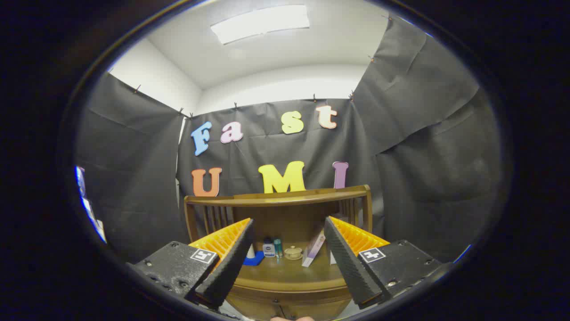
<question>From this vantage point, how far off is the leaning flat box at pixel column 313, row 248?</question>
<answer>45.3cm</answer>
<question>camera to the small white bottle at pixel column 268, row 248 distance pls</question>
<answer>56.6cm</answer>
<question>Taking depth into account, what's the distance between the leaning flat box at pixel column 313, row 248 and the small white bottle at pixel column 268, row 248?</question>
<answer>24.0cm</answer>
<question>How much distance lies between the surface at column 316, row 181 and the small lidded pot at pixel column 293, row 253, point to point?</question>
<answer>64.4cm</answer>
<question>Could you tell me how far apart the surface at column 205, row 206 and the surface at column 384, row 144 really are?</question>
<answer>111.9cm</answer>
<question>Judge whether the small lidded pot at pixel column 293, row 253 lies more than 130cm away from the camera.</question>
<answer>no</answer>
